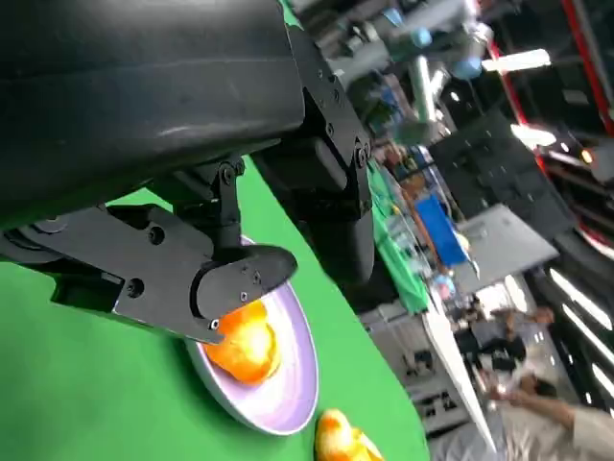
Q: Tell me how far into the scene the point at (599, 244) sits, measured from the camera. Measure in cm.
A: Roughly 438.4 cm.
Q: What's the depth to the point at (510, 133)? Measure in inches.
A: Depth: 112.3 in.
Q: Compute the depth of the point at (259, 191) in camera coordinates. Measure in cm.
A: That's 60.4 cm.
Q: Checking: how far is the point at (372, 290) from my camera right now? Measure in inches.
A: Its depth is about 47.0 in.
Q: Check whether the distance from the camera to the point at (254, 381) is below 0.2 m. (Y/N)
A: N
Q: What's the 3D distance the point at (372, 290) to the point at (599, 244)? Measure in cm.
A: Close to 450.2 cm.
